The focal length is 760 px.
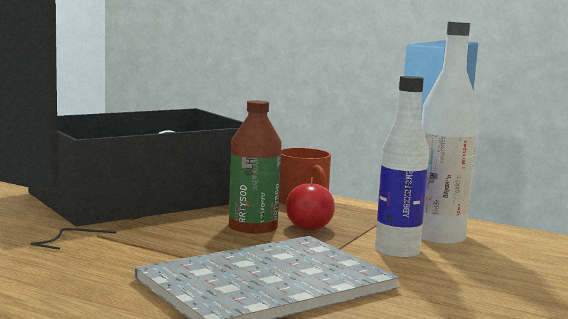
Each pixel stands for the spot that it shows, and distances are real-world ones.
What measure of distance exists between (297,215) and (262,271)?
0.643 ft

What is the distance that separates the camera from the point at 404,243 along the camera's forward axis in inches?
38.88

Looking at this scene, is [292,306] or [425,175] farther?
[425,175]

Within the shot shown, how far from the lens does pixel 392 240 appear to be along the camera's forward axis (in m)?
0.989

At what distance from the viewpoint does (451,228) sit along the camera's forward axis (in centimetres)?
105.3

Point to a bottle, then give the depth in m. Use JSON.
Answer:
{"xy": [450, 143], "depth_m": 1.026}

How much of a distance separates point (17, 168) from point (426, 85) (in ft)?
5.413

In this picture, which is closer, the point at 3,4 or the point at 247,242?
the point at 3,4

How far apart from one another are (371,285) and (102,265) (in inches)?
12.57

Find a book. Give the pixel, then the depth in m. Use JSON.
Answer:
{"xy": [264, 280], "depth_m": 0.843}

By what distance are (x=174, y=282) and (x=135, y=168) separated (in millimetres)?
296

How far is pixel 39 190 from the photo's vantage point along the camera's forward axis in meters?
1.155

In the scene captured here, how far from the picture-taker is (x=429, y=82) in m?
2.217

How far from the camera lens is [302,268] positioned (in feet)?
2.912

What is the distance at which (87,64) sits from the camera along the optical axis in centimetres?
251.3

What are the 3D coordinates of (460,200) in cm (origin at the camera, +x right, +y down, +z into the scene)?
(24.3, 5.7, 104.8)

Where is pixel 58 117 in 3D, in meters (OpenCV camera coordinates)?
(-0.354, -0.066, 1.199)

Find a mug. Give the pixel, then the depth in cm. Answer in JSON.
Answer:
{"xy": [303, 169], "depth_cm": 118.1}

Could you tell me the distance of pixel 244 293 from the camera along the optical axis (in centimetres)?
80.3

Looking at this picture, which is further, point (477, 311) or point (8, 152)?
point (477, 311)
